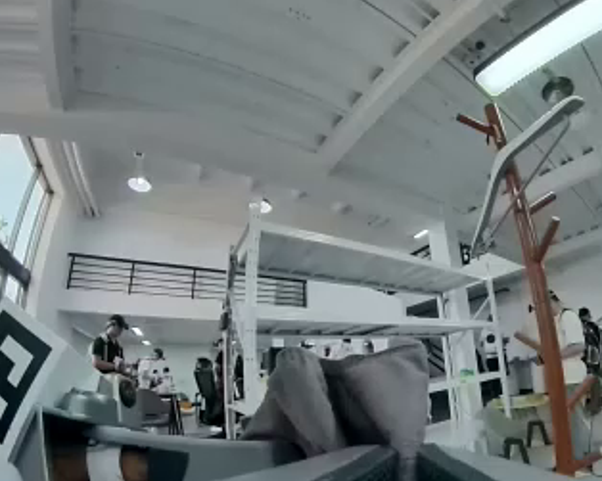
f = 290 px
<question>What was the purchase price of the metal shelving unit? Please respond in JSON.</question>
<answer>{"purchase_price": null, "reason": "The price of the shelving unit cannot be determined from the photograph."}</answer>
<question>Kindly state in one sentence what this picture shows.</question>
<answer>The picture shows a large white-walled workspace containing a metal shelving unit, grey fabric, a wooden peg stand and several people in the background.</answer>
<question>How far from the camera would you say the spot at column 324, row 83 is?</question>
<answer>About 207 cm.</answer>
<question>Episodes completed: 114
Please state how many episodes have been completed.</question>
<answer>A total of 114 episodes have been completed.</answer>
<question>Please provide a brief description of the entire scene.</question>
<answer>The photograph shows a spacious indoor area with a high white ceiling, hanging lamps and a railed upper level. A white metal shelving unit stands in the middle with grey fabric in front of it, and a brown wooden stand with pegs rises on the right. Several people are visible in the background on both sides.</answer>
